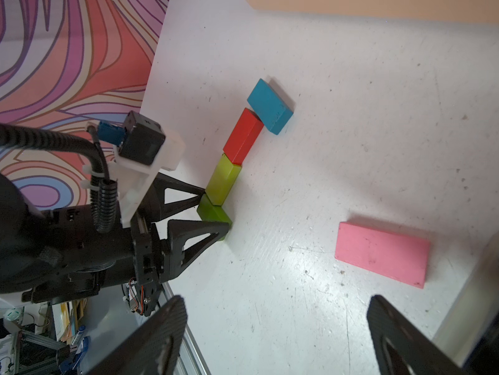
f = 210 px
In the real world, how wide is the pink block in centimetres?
2.9 cm
